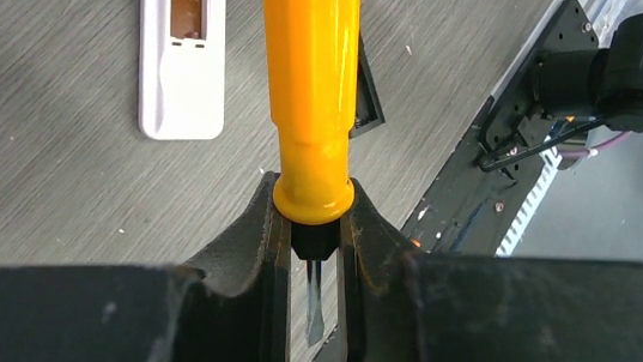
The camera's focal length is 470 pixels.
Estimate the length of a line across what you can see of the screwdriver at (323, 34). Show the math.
Physical size ≈ 1.7 cm
Endpoints: (266, 38), (358, 33)
Apparent size = √((358 − 266)² + (38 − 33)²) = 92 px
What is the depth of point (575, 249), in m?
0.512
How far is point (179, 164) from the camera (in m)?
0.293
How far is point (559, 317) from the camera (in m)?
0.032
